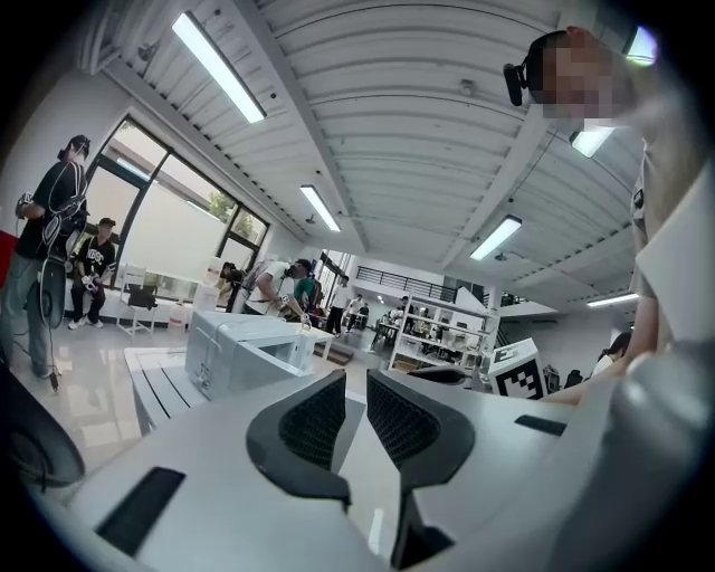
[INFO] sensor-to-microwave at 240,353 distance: 0.39 m
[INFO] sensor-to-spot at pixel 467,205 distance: 1.92 m
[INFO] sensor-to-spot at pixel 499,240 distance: 1.72 m
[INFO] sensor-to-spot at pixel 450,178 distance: 1.62 m
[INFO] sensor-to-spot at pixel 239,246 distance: 3.26 m
